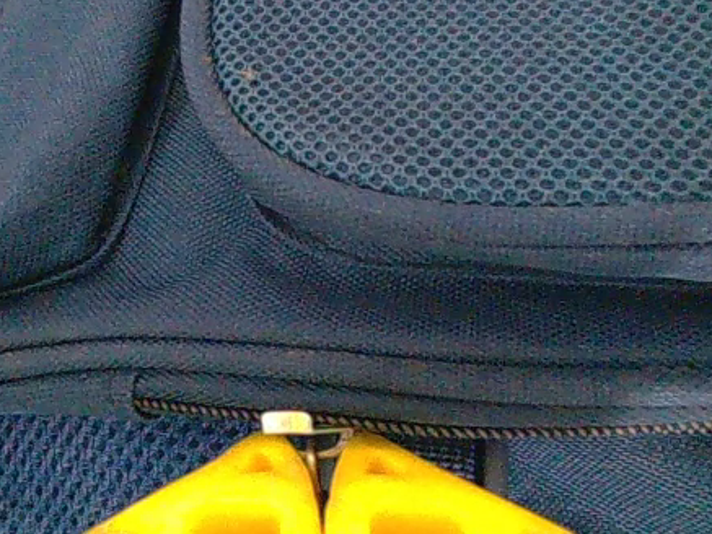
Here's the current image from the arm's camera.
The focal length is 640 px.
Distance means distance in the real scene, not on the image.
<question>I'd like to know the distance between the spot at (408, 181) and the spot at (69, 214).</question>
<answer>roughly 6.1 centimetres</answer>
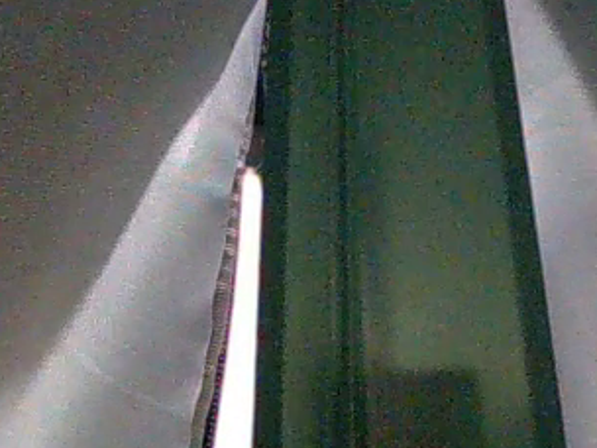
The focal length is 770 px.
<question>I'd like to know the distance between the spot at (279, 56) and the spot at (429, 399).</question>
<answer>roughly 3.8 centimetres</answer>
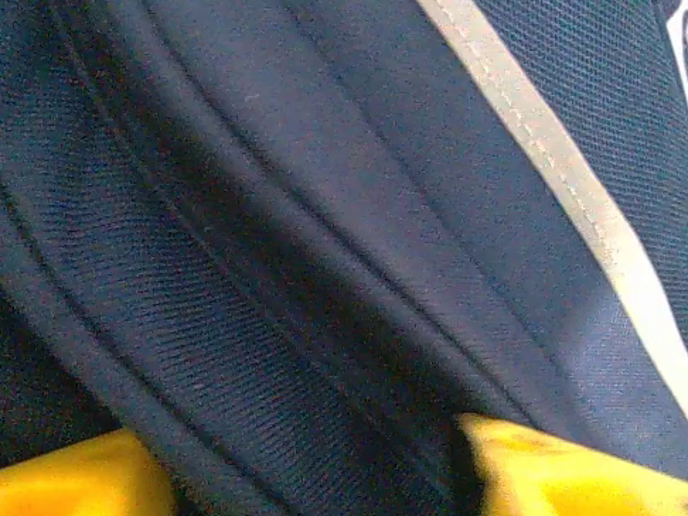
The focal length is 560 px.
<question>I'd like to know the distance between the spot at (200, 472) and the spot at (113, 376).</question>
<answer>roughly 1.9 centimetres</answer>
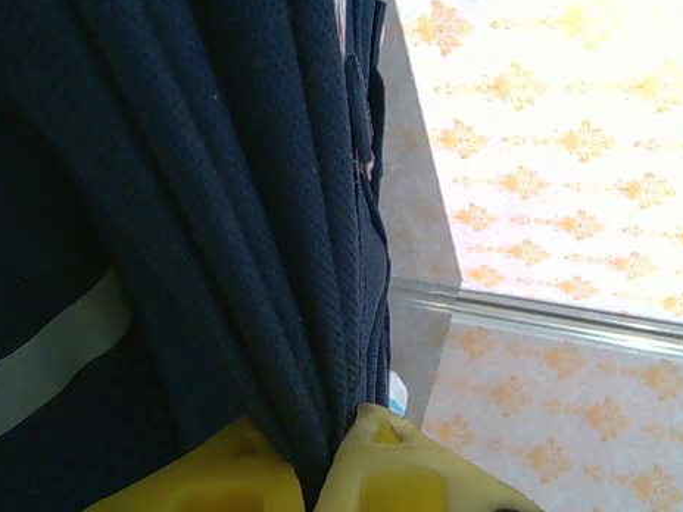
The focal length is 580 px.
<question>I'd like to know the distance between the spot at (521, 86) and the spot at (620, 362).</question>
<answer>roughly 45.5 centimetres</answer>
